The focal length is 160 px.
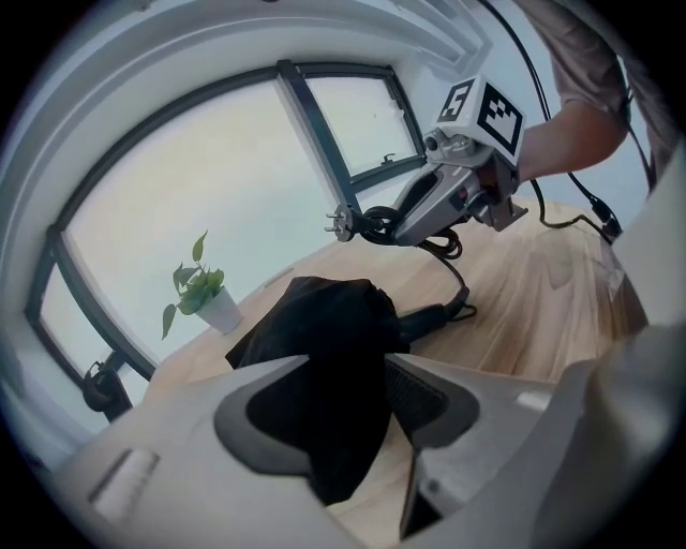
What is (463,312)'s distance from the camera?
6.70 inches

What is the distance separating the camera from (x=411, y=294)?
237mm

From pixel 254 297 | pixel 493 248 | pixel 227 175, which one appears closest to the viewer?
pixel 493 248

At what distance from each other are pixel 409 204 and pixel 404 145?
1365 millimetres

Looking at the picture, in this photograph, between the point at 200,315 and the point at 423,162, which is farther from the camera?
the point at 423,162

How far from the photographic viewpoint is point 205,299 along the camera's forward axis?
1.010ft

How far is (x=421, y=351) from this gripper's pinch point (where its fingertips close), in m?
0.094

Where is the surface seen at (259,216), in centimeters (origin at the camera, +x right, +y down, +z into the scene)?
(-45.2, -31.9, 76.7)

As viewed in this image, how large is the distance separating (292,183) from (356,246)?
619mm

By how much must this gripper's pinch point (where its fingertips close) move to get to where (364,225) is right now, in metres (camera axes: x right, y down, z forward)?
(0.010, -0.100, 0.036)

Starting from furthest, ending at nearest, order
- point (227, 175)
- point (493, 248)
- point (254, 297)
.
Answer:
point (227, 175) → point (254, 297) → point (493, 248)

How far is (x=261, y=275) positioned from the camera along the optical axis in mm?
854

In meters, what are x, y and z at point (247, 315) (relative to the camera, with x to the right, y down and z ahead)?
(-0.278, 0.112, 0.409)

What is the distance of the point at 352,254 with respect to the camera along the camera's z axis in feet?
1.470

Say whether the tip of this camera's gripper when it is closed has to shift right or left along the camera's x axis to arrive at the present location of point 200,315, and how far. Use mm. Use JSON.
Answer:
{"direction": "left", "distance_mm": 365}

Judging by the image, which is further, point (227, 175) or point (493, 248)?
point (227, 175)

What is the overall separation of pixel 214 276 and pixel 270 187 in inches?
24.52

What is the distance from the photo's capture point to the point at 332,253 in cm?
51.8

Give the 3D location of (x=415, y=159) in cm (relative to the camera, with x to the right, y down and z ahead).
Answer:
(56.4, -94.6, 107.6)

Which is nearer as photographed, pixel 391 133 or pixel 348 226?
pixel 348 226

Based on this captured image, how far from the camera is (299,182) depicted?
817 millimetres

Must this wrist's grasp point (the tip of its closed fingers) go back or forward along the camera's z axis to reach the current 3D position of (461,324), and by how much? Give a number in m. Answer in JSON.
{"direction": "forward", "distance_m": 0.050}

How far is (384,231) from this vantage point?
165 mm

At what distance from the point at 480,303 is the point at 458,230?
0.765ft

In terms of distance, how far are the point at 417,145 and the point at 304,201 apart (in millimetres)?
1074

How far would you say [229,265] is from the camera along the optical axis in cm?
75.6

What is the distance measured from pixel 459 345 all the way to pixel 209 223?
1009 mm
